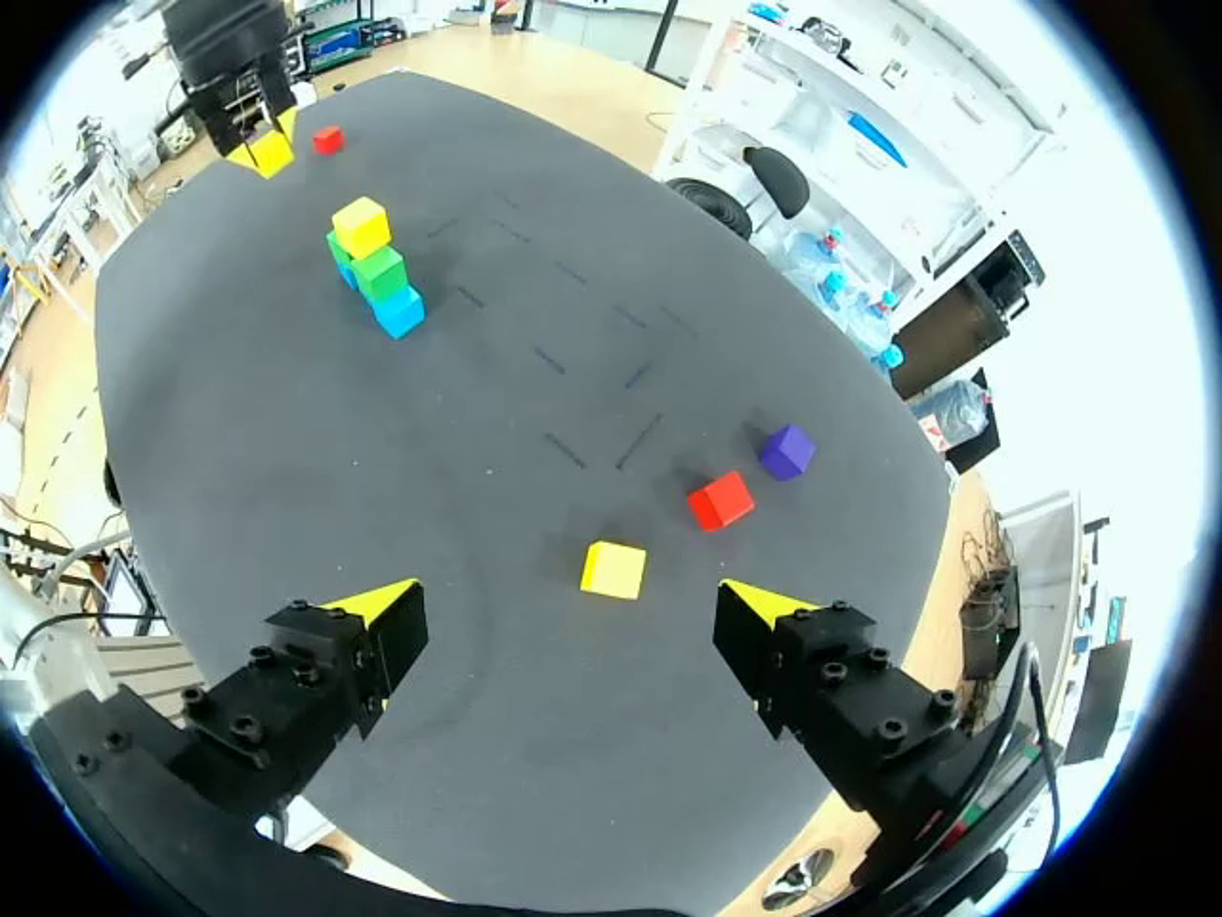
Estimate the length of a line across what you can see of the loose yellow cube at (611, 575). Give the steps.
Real size ≈ 3.2 cm
Endpoints: (608, 597), (618, 544)
Apparent size = sqrt((618 - 608)^2 + (597 - 544)^2) = 54 px
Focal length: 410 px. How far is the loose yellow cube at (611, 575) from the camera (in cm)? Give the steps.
Distance from the camera = focal length * real size / apparent size = 410 * 3.2 / 54 = 24.3 cm
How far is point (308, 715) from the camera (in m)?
0.043
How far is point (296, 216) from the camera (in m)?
0.309
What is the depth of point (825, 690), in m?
0.051
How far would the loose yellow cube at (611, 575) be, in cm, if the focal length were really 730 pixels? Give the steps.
Distance from the camera = focal length * real size / apparent size = 730 * 3.2 / 54 = 43.3 cm
